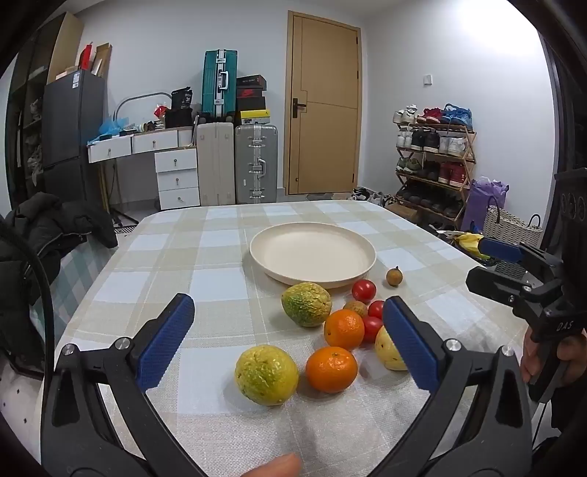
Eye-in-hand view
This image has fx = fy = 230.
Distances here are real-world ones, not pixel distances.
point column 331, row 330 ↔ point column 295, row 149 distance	91in.
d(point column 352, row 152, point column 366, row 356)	104in.
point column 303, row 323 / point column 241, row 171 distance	65in.
